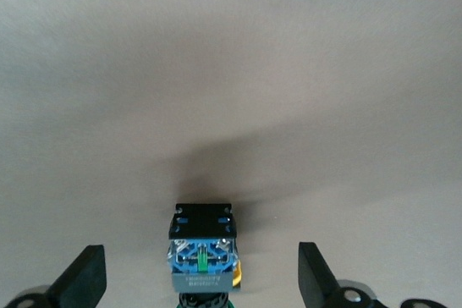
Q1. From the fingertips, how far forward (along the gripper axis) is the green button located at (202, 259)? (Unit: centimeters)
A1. Close to 0.7 cm.

